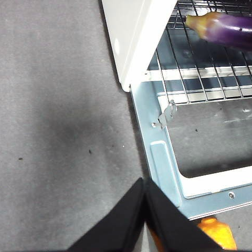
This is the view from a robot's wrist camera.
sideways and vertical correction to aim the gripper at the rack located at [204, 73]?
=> right by 79 mm and up by 25 mm
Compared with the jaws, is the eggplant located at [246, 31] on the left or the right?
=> right
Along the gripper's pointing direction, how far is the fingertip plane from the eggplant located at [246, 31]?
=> approx. 167 mm
